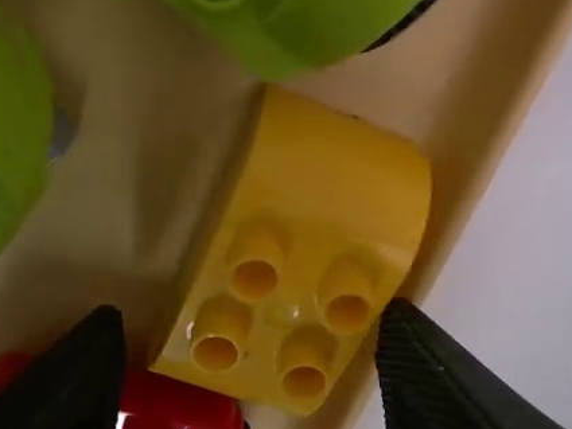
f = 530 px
For the TCP to aim directly at the yellow curved block at column 327, row 183, the required in-plane correction is 1.1 cm to the right and 3.2 cm up.
